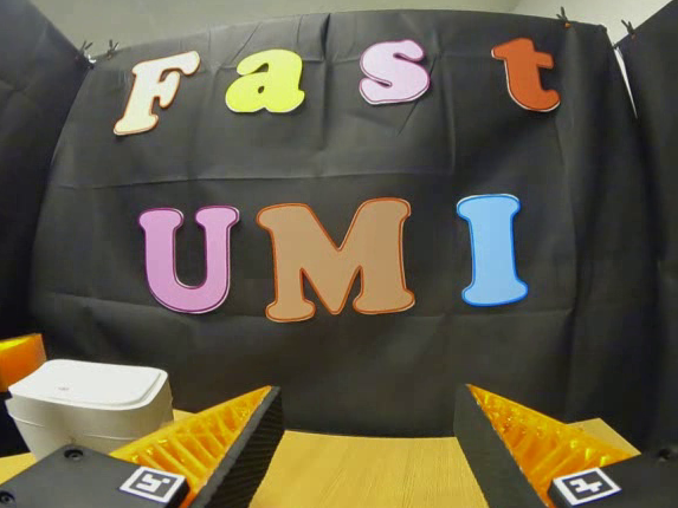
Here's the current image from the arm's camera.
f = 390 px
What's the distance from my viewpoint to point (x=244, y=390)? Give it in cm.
85.1 cm

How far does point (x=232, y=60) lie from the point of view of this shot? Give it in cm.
103.4 cm

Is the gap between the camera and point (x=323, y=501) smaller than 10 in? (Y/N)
N

